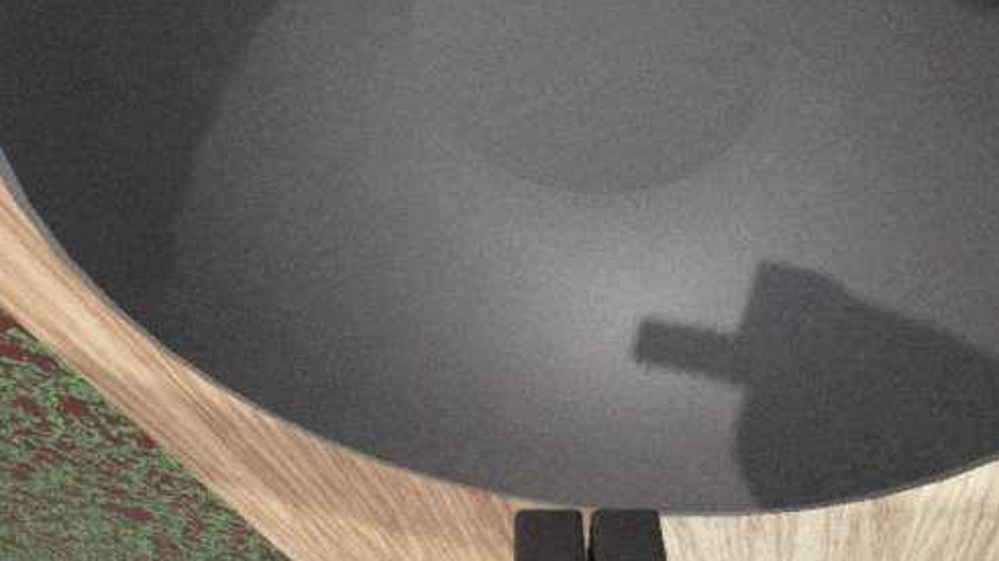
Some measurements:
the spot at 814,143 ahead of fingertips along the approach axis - 0.093 metres
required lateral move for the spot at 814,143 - Right
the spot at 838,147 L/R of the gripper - Right
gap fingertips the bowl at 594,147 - 0.109 metres
